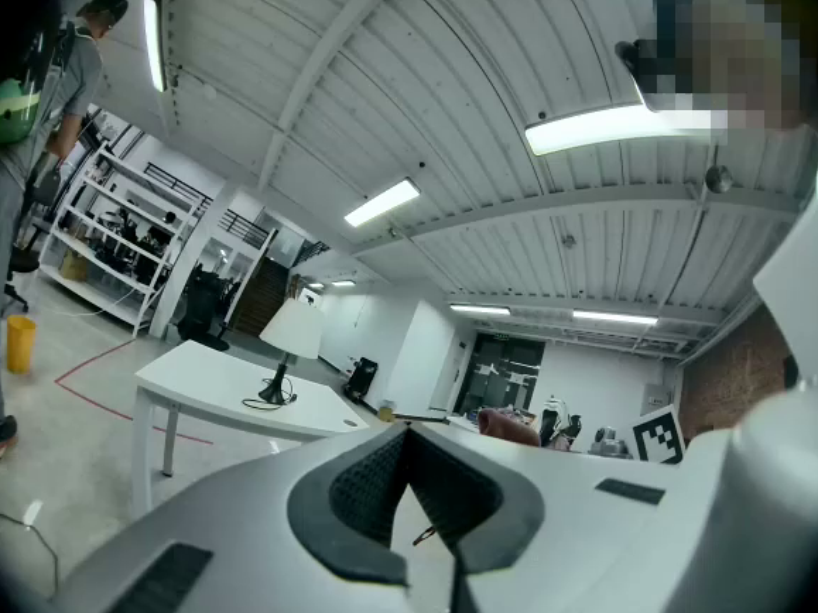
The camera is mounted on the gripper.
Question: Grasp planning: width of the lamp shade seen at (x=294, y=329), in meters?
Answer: approx. 0.173 m

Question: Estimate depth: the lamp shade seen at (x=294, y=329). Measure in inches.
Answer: approx. 25.7 in

